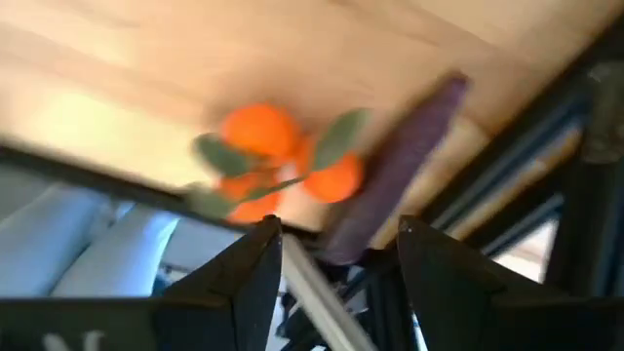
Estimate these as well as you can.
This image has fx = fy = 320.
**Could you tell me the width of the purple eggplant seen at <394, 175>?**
~29 millimetres.

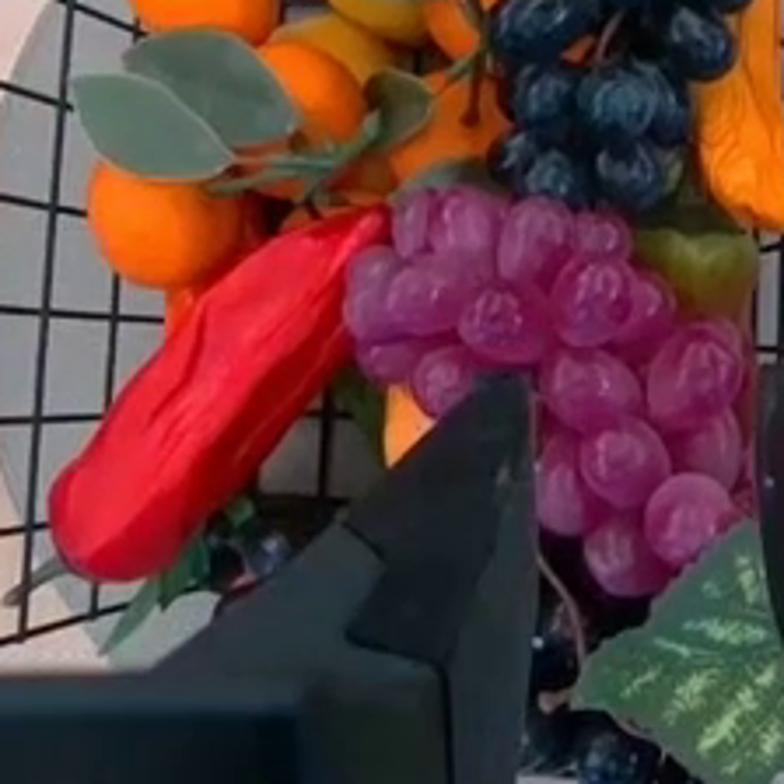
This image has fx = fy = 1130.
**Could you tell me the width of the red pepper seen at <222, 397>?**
~41 millimetres.

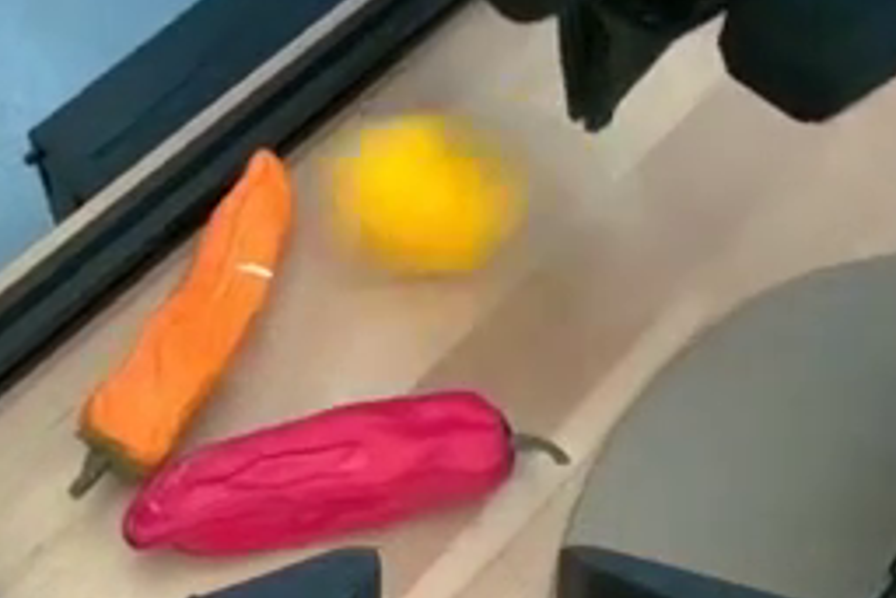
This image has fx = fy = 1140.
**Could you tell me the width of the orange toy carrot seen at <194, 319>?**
~33 millimetres.

